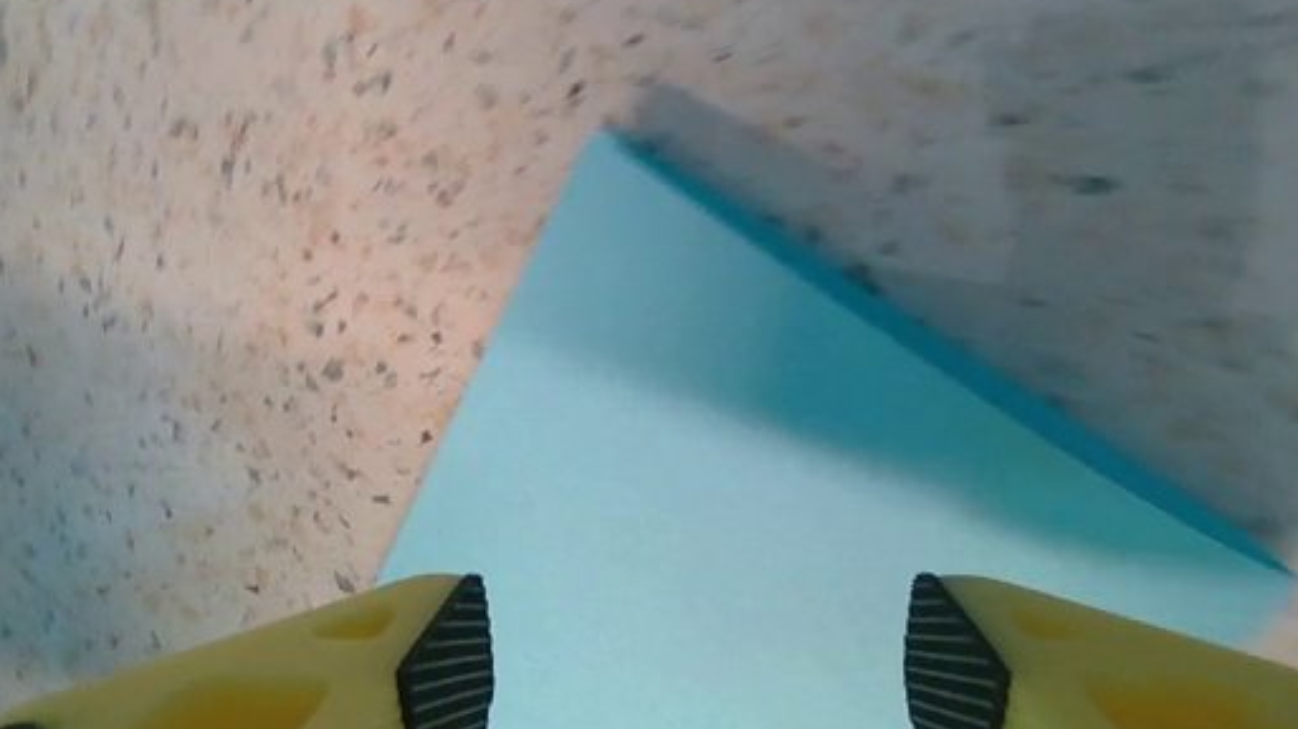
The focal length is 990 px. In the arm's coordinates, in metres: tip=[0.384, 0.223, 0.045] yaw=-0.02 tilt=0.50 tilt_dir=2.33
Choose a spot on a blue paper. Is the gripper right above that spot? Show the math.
Blue paper: at (707, 461)
Going straight down, the gripper lands at: (798, 495)
Offset right in the picture ≈ -0.012 m
Offset up in the picture ≈ 0.003 m
Picture right, in the arm's axes = (cos(yaw), sin(yaw)) = (cos(-0.02), sin(-0.02)) = (1.000, -0.020)
Picture up, in the arm's axes = (-sin(yaw), cos(yaw)) = (0.020, 1.000)
Move = offset right * picture right + offset up * picture up = -0.012 * (1.000, -0.020) + 0.003 * (0.020, 1.000) = (-0.012, 0.003) m
Target = tip + move = (0.384, 0.223) + (-0.012, 0.003) = (0.372, 0.226) m
Length of the move = sqrt((-0.012)^2 + 0.003^2) = 0.012 m
Lined up (within 0.02 m)? 0.012 < 0.02, so yes
